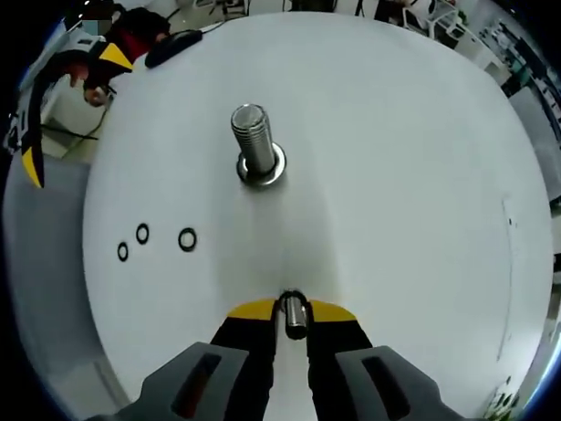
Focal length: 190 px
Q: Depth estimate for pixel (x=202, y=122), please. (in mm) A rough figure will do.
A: 167 mm
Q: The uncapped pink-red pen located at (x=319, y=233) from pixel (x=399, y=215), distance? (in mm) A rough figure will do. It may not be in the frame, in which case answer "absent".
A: absent
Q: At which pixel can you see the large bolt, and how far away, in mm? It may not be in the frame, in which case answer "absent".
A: (x=254, y=145), 99 mm
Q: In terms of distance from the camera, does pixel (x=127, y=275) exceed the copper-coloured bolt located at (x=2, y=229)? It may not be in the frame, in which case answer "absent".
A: absent
